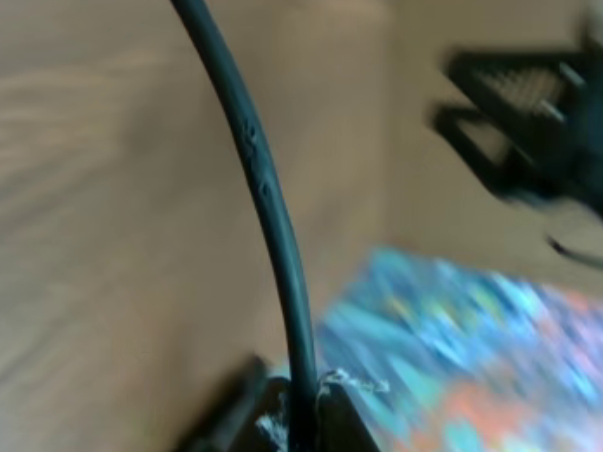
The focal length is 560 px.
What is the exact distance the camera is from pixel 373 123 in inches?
32.68

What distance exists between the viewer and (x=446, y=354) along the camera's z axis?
1.024 metres

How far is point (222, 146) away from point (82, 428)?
0.258 meters

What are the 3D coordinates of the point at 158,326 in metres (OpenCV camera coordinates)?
(-0.122, 0.086, 0.486)

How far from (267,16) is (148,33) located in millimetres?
161

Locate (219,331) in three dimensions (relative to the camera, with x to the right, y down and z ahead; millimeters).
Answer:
(-82, 106, 572)

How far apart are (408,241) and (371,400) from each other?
14.53 inches

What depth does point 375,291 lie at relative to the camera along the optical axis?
1047 mm

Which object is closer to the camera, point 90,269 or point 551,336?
point 90,269

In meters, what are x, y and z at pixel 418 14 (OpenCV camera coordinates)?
(0.168, -0.303, 0.793)

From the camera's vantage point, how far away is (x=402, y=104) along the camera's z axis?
86.2cm

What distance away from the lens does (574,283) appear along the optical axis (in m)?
0.860

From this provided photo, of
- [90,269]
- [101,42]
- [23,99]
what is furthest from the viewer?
[90,269]

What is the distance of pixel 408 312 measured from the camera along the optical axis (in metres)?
1.031

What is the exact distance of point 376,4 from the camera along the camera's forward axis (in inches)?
29.73

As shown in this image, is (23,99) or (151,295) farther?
(151,295)

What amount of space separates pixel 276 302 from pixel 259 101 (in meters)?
0.245

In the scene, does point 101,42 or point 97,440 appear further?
point 97,440

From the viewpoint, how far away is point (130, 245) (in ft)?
1.429

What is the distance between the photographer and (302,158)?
0.656 metres

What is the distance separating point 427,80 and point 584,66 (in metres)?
0.569

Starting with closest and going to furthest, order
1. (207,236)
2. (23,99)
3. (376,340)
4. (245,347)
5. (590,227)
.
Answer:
(23,99)
(207,236)
(245,347)
(590,227)
(376,340)

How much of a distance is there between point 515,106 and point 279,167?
0.350 metres
